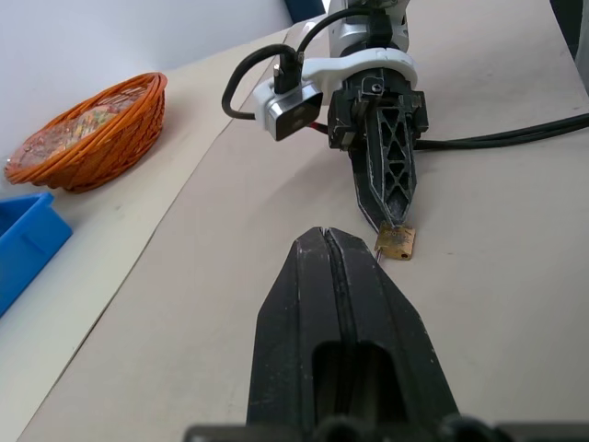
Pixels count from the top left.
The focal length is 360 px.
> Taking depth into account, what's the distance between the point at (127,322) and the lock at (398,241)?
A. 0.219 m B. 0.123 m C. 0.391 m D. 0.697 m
A
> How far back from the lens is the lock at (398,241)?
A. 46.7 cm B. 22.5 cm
B
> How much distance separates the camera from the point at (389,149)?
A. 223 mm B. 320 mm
A
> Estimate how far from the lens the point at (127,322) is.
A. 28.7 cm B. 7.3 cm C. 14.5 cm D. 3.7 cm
A
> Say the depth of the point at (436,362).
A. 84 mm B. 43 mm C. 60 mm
C
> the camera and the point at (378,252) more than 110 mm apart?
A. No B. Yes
B
